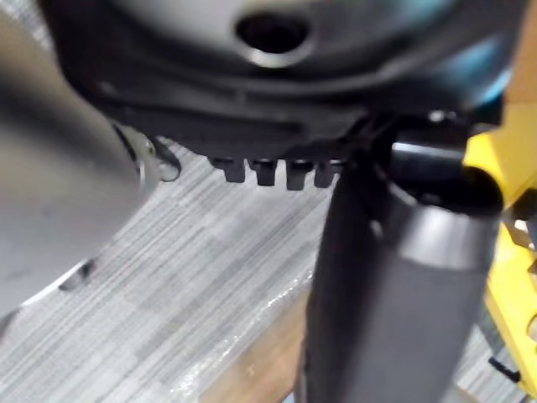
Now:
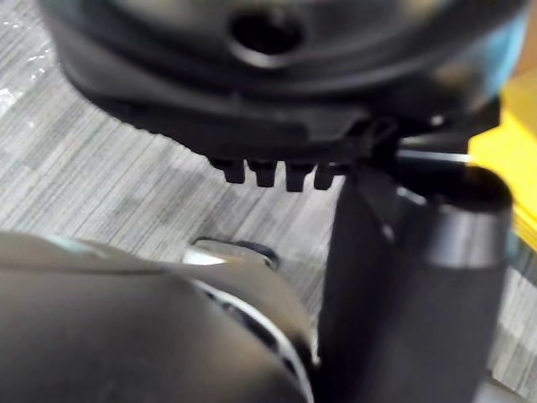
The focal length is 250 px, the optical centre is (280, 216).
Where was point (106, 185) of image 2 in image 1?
hidden
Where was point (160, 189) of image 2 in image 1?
hidden
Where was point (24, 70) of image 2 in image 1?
out of view
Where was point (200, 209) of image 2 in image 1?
hidden
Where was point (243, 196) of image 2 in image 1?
hidden
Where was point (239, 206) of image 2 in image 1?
hidden
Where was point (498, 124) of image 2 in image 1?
on the gripper
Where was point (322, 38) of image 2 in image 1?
on the gripper
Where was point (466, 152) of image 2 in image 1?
on the gripper
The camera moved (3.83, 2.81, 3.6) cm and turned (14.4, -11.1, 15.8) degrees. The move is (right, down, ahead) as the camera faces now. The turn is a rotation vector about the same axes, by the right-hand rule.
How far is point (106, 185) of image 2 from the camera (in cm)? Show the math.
Match in image 1: hidden, so can't triangulate
Estimated depth ≈ 55.1 cm
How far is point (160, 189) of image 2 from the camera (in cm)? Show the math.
Match in image 1: hidden, so can't triangulate
Estimated depth ≈ 56.3 cm
